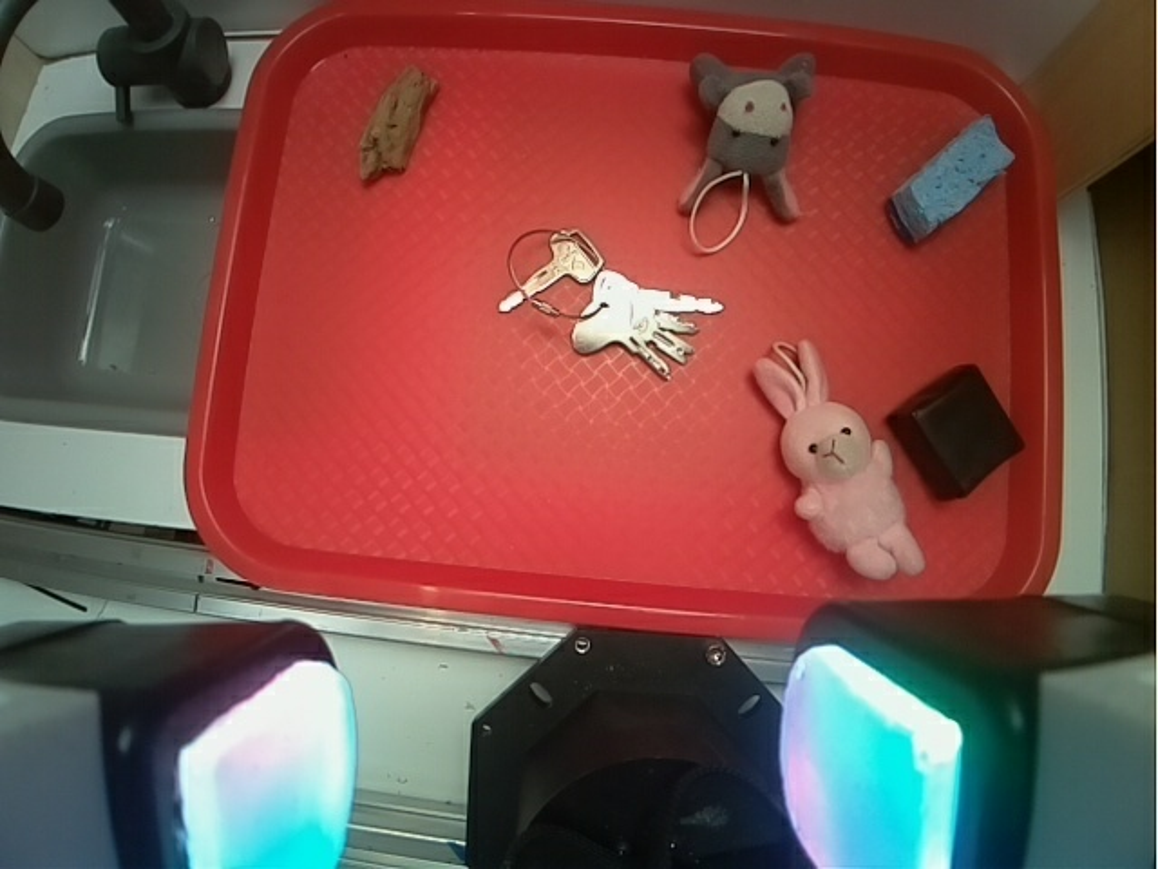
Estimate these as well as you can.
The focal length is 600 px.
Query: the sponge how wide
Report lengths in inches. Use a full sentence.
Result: To grasp the sponge, the gripper must open about 1.0 inches.
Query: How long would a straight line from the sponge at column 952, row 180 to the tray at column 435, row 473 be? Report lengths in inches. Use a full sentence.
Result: The distance of the sponge from the tray is about 11.3 inches.
